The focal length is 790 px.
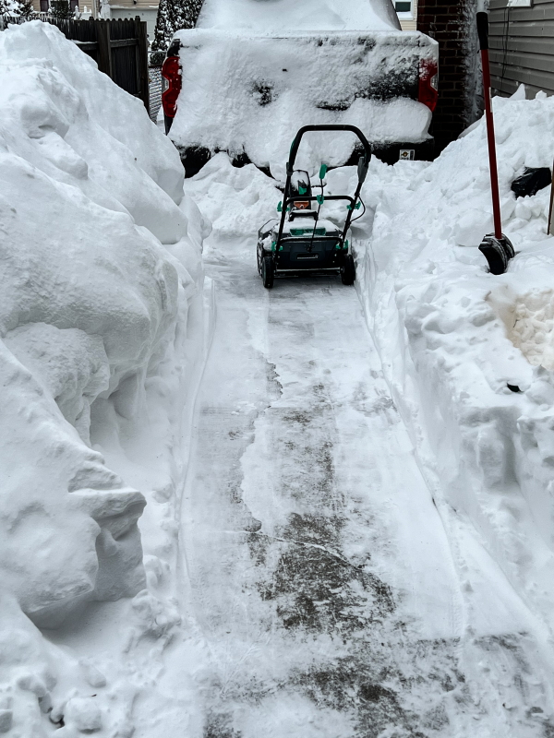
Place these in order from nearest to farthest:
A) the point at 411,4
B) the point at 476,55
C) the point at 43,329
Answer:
the point at 43,329
the point at 476,55
the point at 411,4

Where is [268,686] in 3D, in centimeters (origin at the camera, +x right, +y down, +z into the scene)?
(-3, 96, 237)

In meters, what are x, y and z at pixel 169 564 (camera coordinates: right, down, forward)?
(-0.39, 0.70, 2.82)

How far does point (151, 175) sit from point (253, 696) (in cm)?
398

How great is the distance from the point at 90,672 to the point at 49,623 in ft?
0.76

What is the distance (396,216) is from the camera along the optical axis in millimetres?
6371

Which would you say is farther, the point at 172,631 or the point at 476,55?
the point at 476,55

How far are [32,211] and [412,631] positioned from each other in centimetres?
213

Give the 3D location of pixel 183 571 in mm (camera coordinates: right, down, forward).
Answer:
(-339, 732, 2844)

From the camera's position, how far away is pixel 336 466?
3586 mm

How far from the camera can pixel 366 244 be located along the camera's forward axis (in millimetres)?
6445

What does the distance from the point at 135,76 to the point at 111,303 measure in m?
8.44

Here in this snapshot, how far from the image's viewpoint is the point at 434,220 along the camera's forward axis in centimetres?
570

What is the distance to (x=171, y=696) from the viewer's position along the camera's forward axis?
2.28 m

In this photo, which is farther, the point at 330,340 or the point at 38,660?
the point at 330,340

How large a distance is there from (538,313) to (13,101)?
2782 millimetres

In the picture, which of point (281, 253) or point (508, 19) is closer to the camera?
point (281, 253)

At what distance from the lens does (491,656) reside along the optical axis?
2.47m

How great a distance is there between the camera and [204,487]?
343 cm

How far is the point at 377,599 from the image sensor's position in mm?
2740

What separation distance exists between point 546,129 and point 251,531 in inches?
163

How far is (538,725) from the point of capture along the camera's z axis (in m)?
2.22

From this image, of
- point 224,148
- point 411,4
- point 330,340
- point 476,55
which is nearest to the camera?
point 330,340
